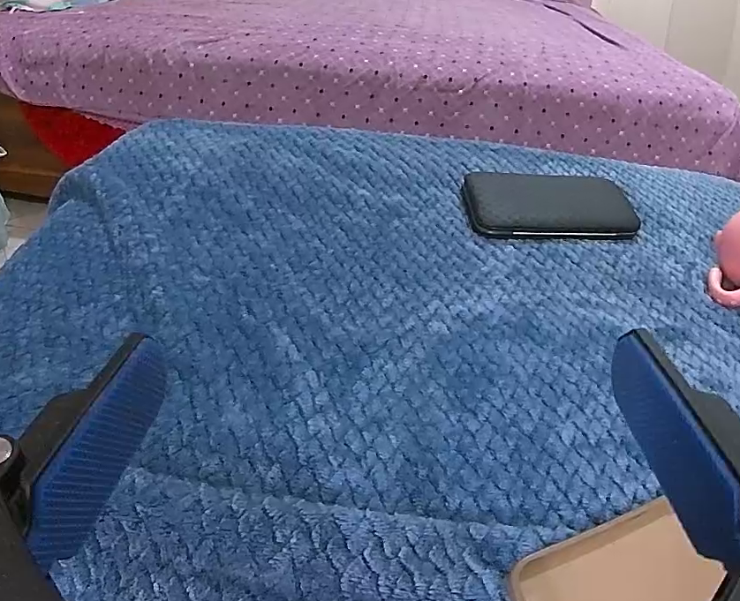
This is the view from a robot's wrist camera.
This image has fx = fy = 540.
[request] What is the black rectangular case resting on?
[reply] A fuzzy blue blanket
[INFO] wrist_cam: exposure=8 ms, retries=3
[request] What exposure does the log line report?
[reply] The log line reports an exposure of 8 ms.
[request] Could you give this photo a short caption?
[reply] Gripper over a textured blue cover
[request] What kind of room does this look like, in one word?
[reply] Bedroom
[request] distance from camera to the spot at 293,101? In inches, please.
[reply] 40.4
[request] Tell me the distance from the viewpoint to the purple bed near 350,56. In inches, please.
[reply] 39.1
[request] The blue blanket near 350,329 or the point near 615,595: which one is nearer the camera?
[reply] point near 615,595
